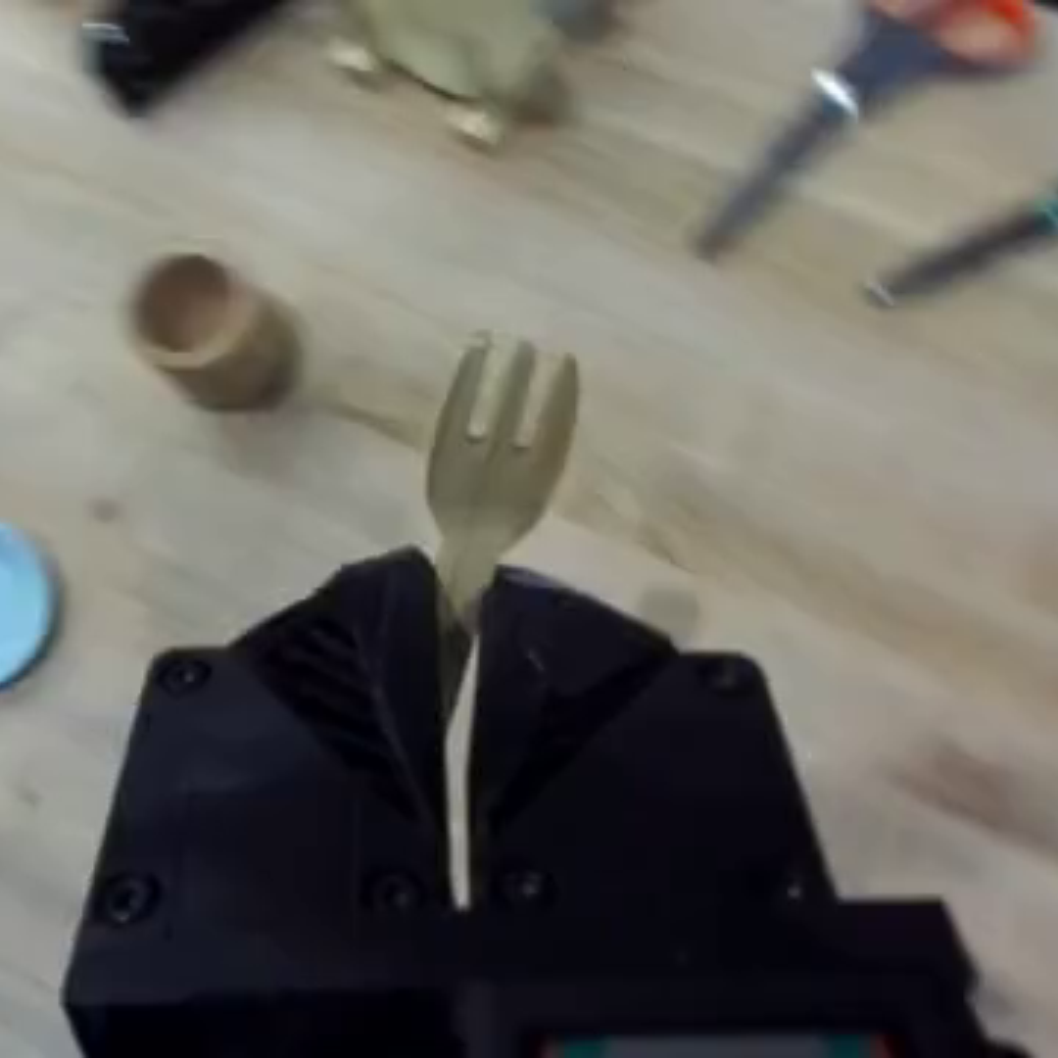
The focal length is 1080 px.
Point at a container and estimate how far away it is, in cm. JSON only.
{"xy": [210, 327], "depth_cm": 47.9}
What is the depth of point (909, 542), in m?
0.46
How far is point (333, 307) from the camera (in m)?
0.51
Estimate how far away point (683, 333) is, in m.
0.49
